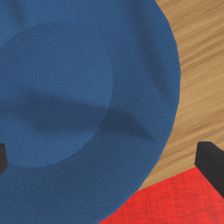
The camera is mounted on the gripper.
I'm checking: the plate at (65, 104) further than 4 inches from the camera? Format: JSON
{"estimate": true}
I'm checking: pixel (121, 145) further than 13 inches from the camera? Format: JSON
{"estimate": false}
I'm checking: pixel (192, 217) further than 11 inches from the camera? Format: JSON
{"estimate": false}
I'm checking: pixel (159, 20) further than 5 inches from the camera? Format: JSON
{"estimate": true}
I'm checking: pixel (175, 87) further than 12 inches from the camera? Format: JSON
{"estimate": false}
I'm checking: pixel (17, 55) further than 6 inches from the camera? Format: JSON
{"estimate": true}
